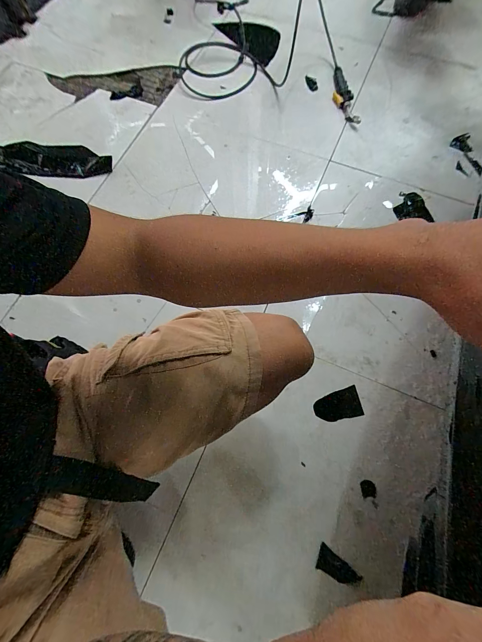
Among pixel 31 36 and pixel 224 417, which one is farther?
pixel 31 36

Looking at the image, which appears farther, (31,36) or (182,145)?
(31,36)

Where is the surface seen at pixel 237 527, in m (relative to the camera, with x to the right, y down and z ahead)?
(-0.007, 0.418, 0.570)

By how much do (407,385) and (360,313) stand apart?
197 mm

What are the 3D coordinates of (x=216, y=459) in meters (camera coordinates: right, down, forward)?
(-0.054, 0.307, 0.625)

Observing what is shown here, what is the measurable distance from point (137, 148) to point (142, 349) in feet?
2.555

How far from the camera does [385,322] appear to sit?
70.1 cm

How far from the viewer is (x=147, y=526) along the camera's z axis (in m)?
0.571

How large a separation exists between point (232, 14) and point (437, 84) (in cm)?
75.3

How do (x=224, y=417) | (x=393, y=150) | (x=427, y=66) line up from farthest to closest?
1. (x=427, y=66)
2. (x=393, y=150)
3. (x=224, y=417)

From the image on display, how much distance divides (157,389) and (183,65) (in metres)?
1.117

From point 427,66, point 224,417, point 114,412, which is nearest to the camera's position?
point 114,412

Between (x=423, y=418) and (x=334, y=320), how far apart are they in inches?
11.39

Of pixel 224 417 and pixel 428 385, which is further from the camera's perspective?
pixel 428 385

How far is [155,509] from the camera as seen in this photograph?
58.5 cm

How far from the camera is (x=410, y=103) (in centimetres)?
94.5

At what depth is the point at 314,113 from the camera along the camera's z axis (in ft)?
2.908

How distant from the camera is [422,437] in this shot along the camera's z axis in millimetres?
612

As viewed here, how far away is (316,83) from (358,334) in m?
0.884

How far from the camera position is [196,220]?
22.4 centimetres

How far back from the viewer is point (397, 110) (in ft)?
3.083

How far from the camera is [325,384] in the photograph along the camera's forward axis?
2.161ft

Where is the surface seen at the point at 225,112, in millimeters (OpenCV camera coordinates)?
(-50, -667, 904)
